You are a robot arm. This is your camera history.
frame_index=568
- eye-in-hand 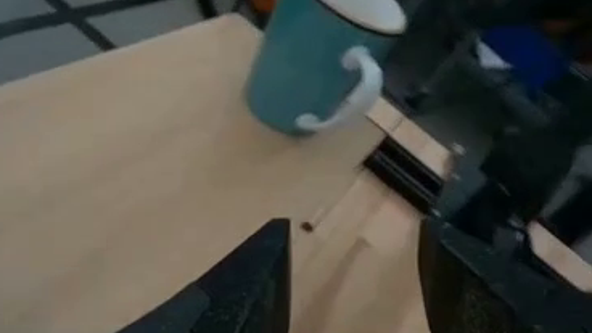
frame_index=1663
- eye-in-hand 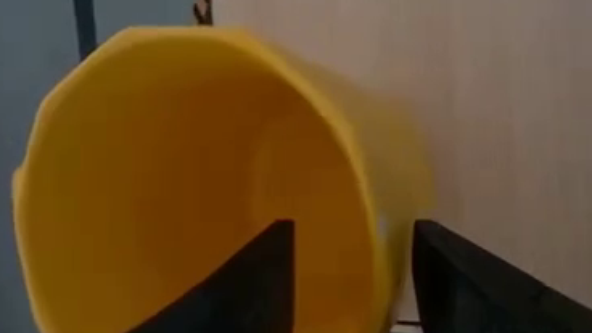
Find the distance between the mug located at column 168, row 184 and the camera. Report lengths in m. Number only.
0.153
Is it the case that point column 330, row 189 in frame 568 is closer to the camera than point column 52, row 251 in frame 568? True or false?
false
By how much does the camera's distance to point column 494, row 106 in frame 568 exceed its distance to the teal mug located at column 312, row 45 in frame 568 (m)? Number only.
2.616
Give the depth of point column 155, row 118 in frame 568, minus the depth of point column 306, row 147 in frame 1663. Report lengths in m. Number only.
0.202
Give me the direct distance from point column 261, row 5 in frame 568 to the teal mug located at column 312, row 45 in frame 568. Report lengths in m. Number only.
2.282
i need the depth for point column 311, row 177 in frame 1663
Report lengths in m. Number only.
0.170
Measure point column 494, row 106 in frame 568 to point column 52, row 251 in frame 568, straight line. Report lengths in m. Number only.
3.030
